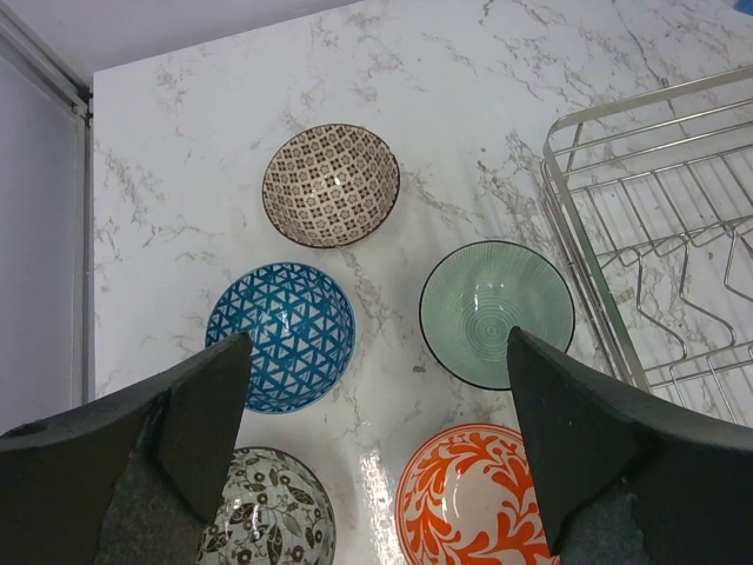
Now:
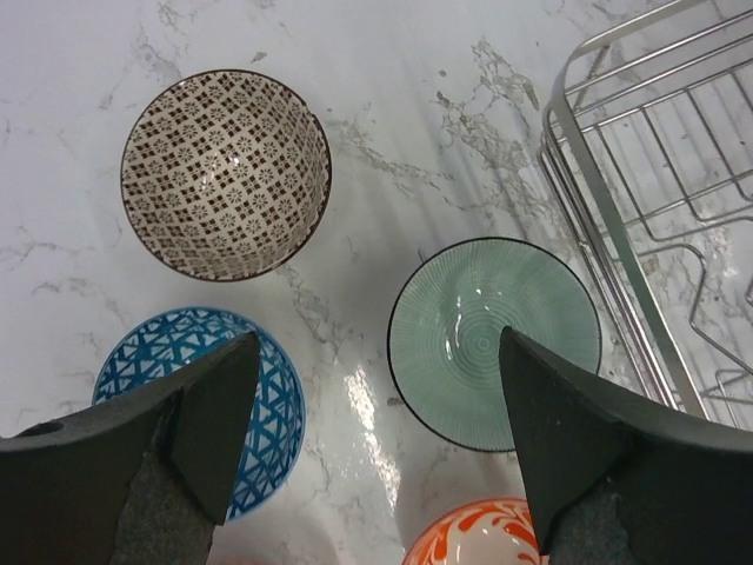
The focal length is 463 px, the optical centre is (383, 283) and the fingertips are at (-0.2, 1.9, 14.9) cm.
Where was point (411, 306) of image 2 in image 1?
[438, 288]
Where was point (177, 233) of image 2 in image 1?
[288, 221]
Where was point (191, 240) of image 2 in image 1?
[295, 228]
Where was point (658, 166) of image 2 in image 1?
[636, 225]
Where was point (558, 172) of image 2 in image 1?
[554, 213]
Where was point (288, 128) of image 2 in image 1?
[374, 167]
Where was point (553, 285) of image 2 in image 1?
[544, 283]
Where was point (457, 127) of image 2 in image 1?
[489, 184]
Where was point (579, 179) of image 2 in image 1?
[566, 217]
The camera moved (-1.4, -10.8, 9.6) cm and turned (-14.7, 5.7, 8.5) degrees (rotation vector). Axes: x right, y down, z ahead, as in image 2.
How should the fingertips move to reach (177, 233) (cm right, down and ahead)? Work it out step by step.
Match in image 1: (288, 221)
Lens distortion: small
Corrected for the turn = (288, 221) rotated by (14.7, -5.7, -8.5) degrees = (212, 110)
Shift in y = 110 - 233 = -123 px
Pixels from centre = 110 - 283 = -173 px
Depth = (focal length * move down - pixels from centre * move ahead) / shift = (463 * (-10.8) - (-173) * 9.6) / (-123) = (-5000.4 - (-1660.8)) / (-123) = -3339.6 / (-123) = 27.2 cm
Right of the camera = (x - centre x) * depth / focal length = (177 - 383) * 27.2 / 463 = -12.1 cm
Down from the camera = (y - centre y) * depth / focal length = (233 - 283) * 27.2 / 463 = -2.9 cm
From the fingertips = (right, down, depth) - fingertips = (-12.1, -2.9, 27.2) - (-0.2, 1.9, 14.9) = (-11.9, -4.8, 12.3) cm
Between the fingers? no
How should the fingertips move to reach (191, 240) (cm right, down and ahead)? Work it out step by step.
Match in image 1: (295, 228)
Lens distortion: small
Corrected for the turn = (295, 228) rotated by (14.7, -5.7, -8.5) degrees = (222, 117)
Shift in y = 117 - 240 = -123 px
Pixels from centre = 117 - 283 = -166 px
Depth = (focal length * move down - pixels from centre * move ahead) / shift = (463 * (-10.8) - (-166) * 9.6) / (-123) = (-5000.4 - (-1593.6)) / (-123) = -3406.8 / (-123) = 27.7 cm
Right of the camera = (x - centre x) * depth / focal length = (191 - 383) * 27.7 / 463 = -11.5 cm
Down from the camera = (y - centre y) * depth / focal length = (240 - 283) * 27.7 / 463 = -2.6 cm
From the fingertips = (right, down, depth) - fingertips = (-11.5, -2.6, 27.7) - (-0.2, 1.9, 14.9) = (-11.3, -4.5, 12.8) cm
Between the fingers? no
